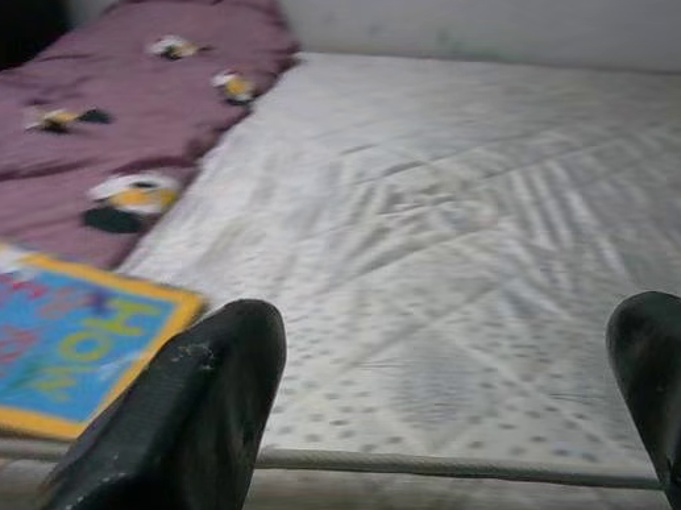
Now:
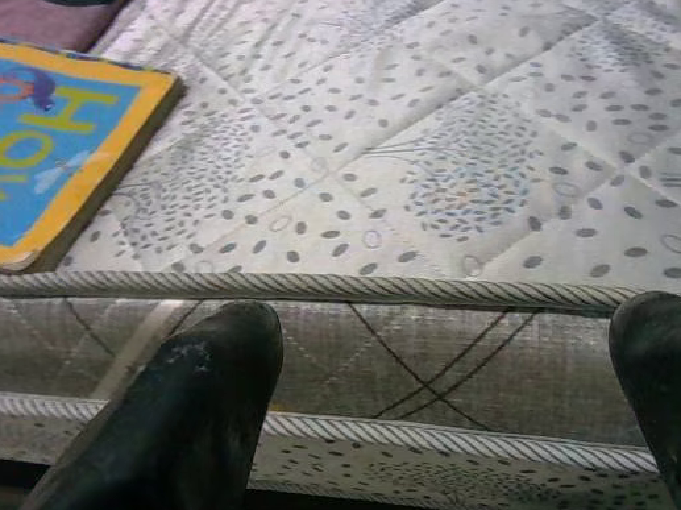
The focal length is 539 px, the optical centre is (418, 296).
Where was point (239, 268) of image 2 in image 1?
[274, 444]
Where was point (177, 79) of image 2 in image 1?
[202, 299]
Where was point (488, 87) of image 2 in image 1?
[434, 326]
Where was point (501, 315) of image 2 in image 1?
[461, 480]
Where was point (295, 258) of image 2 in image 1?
[316, 439]
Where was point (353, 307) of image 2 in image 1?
[361, 474]
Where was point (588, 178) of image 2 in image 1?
[504, 391]
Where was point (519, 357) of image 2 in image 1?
[473, 509]
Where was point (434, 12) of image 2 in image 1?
[391, 269]
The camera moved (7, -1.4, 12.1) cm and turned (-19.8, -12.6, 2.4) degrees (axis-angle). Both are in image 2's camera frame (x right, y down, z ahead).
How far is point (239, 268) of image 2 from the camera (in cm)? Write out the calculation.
Match in image 1: (274, 444)
Lens distortion: small
Without the rotation = (274, 444) rotated by (19.8, 12.6, -2.4) degrees = (402, 255)
Parallax in x = 402 - 239 = 163 px
Pixels from centre = 402 - 418 = -16 px
Depth = (focal length · move right - pixels from centre · move ahead) / parallax = (539 · 7 - (-16) · 12.1) / 163 = (3773 - (-193.6)) / 163 = 3966.6 / 163 = 24.3 cm
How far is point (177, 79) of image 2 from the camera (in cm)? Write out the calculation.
Match in image 1: (202, 299)
Lens distortion: small
Without the rotation = (202, 299) rotated by (19.8, 12.6, -2.4) degrees = (320, 117)
Parallax in x = 320 - 177 = 143 px
Pixels from centre = 320 - 418 = -98 px
Depth = (focal length · move right - pixels from centre · move ahead) / parallax = (539 · 7 - (-98) · 12.1) / 143 = (3773 - (-1185.8)) / 143 = 4958.8 / 143 = 34.7 cm
